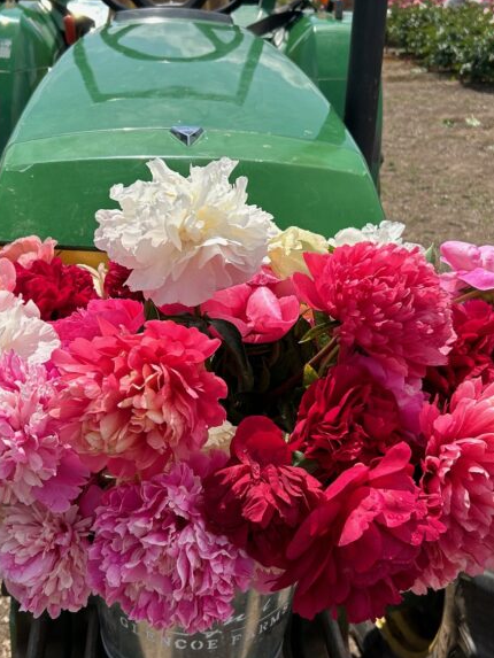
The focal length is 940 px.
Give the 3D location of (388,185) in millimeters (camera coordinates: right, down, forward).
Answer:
(965, -979, 6438)

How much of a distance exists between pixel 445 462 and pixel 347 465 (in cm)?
13

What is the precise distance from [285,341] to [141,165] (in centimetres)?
70

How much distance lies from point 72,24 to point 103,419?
106 inches

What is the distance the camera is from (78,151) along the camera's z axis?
1.97m

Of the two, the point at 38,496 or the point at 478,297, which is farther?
the point at 478,297

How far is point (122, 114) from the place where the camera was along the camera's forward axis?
212cm

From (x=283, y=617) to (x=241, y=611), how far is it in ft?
0.47

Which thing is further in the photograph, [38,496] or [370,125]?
[370,125]

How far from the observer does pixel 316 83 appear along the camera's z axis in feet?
10.5

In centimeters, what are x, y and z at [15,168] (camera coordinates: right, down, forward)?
(-50, -34, 199)

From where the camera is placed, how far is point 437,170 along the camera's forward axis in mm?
6936

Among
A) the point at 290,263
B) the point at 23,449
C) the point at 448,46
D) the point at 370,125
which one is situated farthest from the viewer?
the point at 448,46

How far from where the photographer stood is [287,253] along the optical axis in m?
1.42

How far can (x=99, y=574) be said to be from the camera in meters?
1.25

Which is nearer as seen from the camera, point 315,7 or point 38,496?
point 38,496

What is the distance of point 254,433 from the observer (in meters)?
1.22

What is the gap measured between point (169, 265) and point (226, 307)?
0.16 meters

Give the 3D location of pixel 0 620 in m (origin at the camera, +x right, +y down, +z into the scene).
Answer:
(-0.63, 0.74, 2.40)

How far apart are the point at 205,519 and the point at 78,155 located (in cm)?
102

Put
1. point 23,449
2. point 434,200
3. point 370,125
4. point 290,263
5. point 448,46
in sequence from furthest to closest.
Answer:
point 448,46
point 434,200
point 370,125
point 290,263
point 23,449

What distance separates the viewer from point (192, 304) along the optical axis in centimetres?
123

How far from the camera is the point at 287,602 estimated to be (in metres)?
1.51
